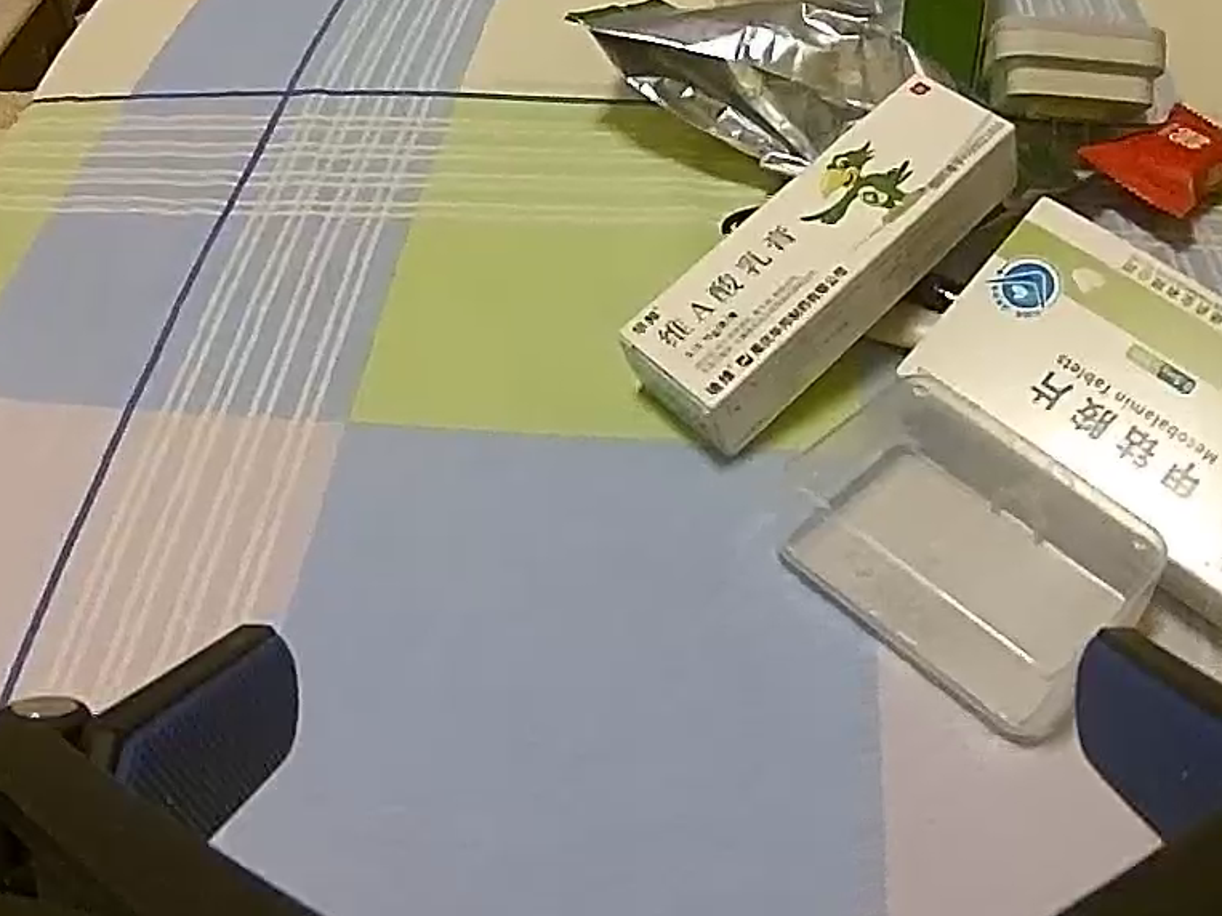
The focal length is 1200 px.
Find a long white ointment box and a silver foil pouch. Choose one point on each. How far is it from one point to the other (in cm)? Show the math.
Long white ointment box: at (816, 268), depth ≈ 31.8 cm
Silver foil pouch: at (751, 72), depth ≈ 39.6 cm
Gap across the image ≈ 7.2 cm
Depth gap = 39.6 - 31.8 = 7.8 cm
Distance = √(gap across the image² + depth gap²) = √(7.2² + 7.8²) = 10.6 cm
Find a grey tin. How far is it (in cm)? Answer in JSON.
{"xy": [1072, 68], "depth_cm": 39.2}
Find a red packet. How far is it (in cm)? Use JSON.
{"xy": [1168, 164], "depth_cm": 38.8}
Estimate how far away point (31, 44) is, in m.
1.21
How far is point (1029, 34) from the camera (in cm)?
39.1
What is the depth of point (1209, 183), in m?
0.40
